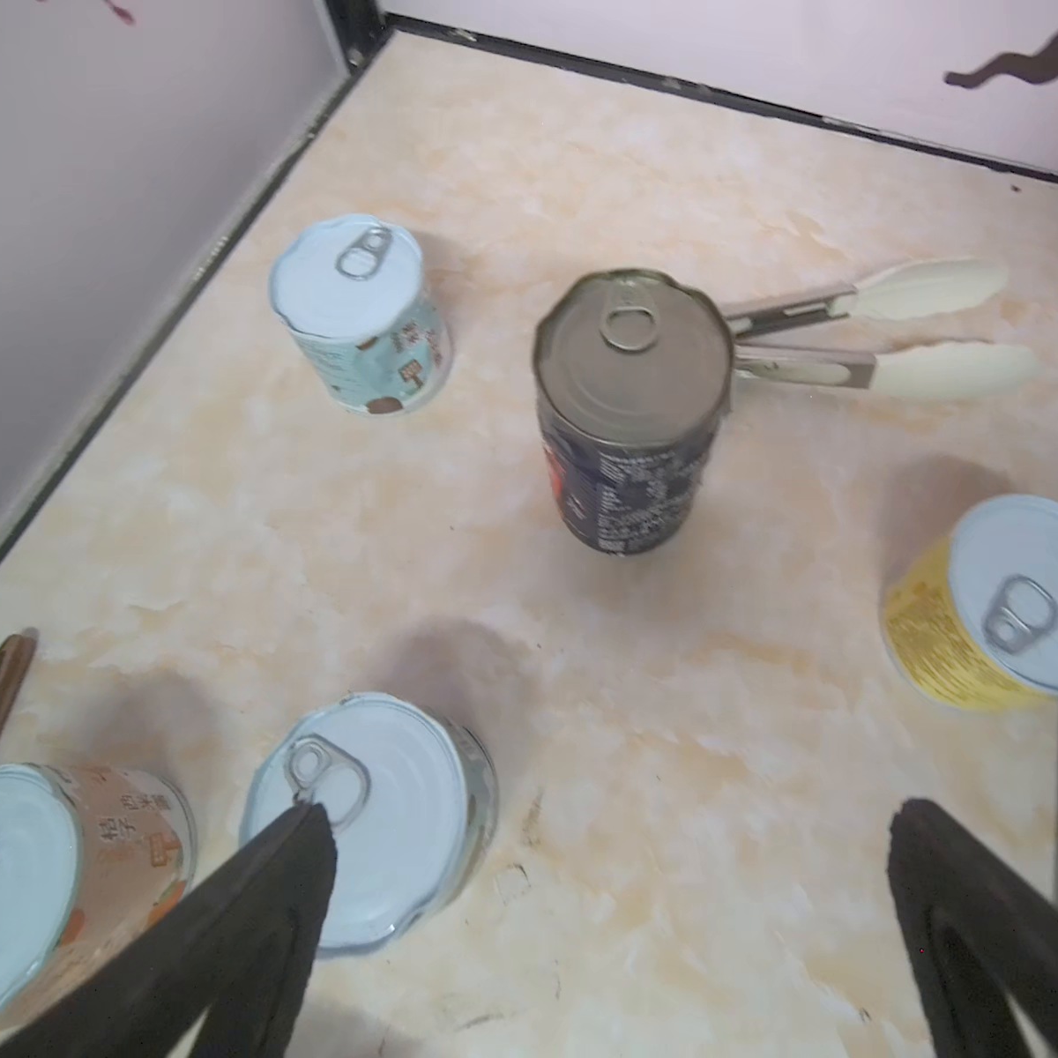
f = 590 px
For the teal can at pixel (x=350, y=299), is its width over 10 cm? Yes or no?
No.

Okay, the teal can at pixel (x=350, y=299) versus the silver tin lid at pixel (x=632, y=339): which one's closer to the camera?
The silver tin lid.

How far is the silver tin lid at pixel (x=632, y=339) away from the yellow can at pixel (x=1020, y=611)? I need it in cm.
17.7 cm.

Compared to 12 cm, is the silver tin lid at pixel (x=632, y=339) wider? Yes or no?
No.

